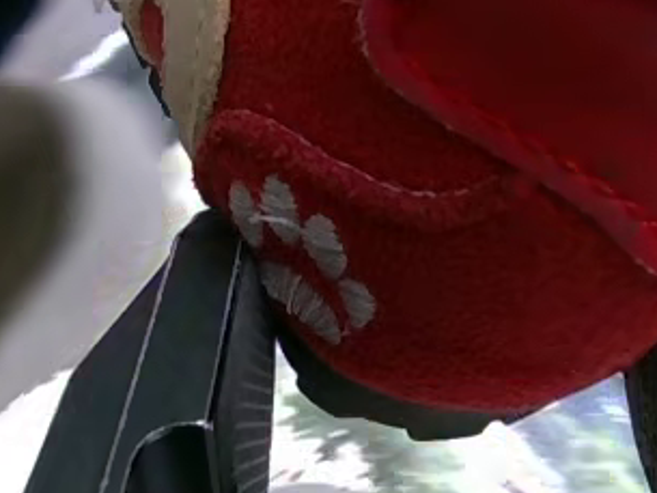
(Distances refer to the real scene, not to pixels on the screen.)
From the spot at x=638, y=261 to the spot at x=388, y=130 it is 0.021 metres.
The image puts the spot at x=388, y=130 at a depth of 0.063 metres.
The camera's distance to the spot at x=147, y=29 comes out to 0.085 metres.
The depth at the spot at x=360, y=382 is 0.078 metres.
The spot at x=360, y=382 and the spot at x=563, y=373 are 0.019 metres apart.
